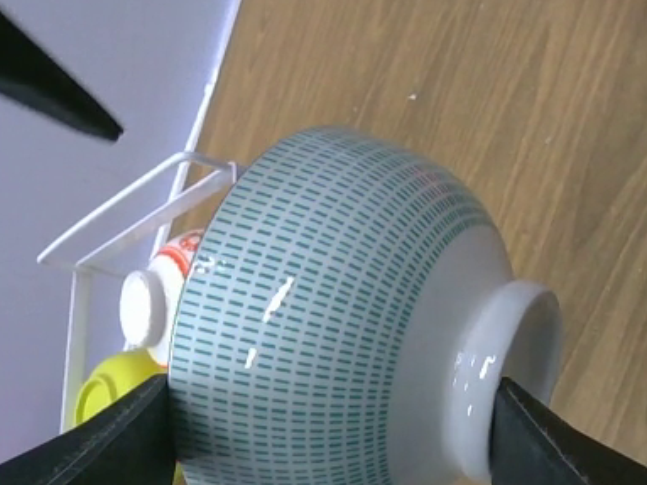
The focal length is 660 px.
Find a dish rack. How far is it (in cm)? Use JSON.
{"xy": [92, 267], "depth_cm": 53.0}
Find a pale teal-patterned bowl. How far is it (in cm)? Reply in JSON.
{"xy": [350, 296], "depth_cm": 12.9}
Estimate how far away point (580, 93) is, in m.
0.316
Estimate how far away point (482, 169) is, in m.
0.358
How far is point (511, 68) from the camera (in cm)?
35.2
